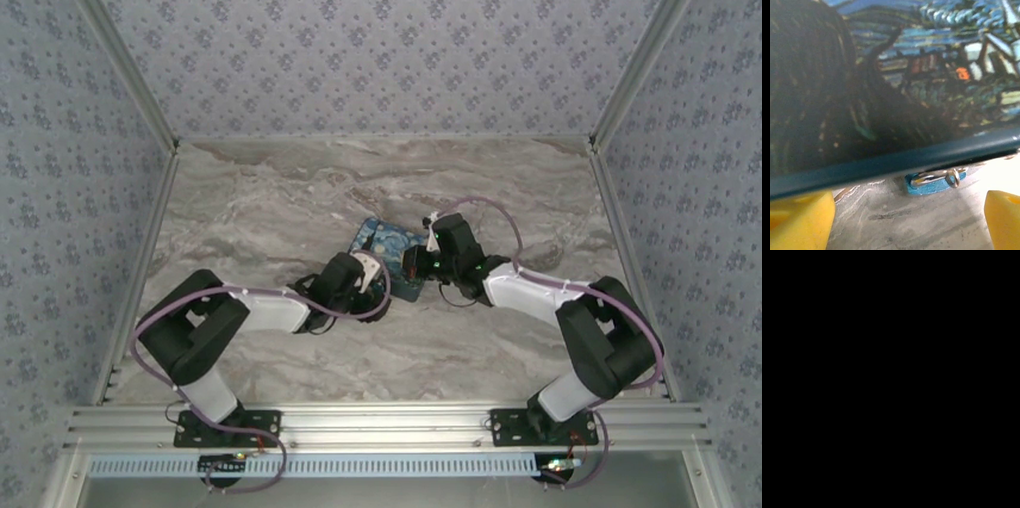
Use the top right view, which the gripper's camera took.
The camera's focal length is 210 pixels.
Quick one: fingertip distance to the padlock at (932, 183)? About 1.4 centimeters from the padlock at (932, 183).
